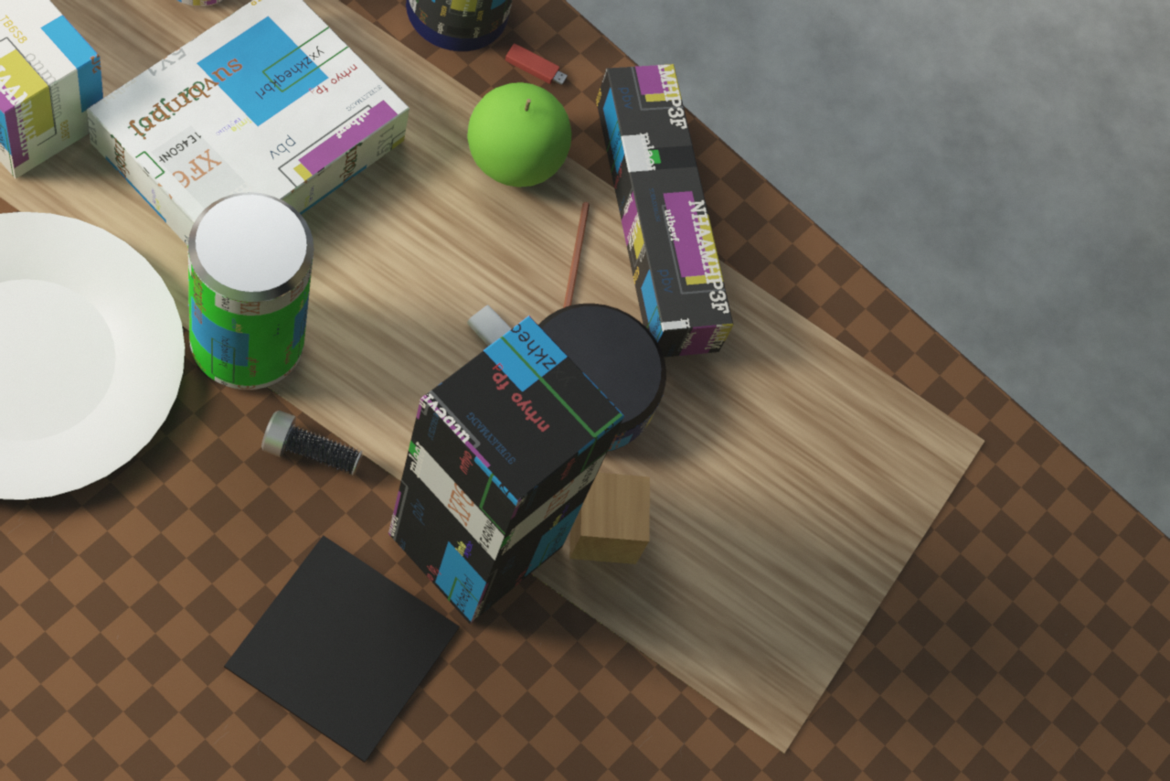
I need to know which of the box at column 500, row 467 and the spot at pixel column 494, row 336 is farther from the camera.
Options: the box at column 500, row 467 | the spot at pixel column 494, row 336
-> the spot at pixel column 494, row 336
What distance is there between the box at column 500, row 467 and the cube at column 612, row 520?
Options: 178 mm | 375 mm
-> 178 mm
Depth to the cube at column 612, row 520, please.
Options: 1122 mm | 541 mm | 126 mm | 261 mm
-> 1122 mm
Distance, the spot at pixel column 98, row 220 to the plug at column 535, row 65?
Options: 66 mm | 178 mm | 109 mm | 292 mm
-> 292 mm
